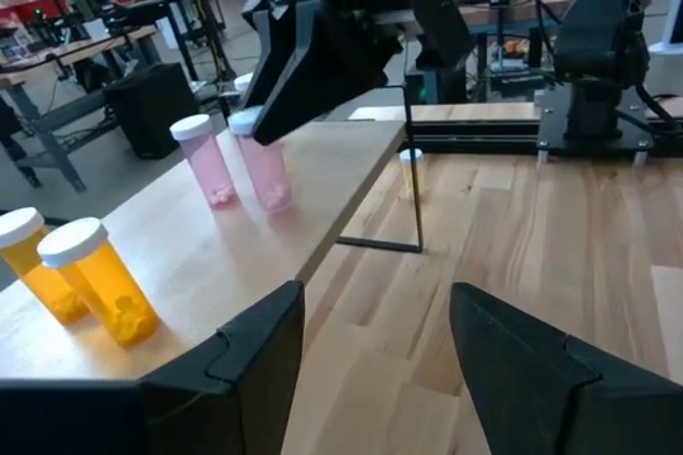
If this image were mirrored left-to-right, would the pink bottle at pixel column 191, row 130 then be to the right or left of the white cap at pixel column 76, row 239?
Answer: Left
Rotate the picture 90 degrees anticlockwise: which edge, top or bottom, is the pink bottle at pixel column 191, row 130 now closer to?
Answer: Bottom
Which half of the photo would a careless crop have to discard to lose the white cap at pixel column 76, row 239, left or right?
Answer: Left
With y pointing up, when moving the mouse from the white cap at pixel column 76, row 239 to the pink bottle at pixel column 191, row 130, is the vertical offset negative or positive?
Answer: Positive
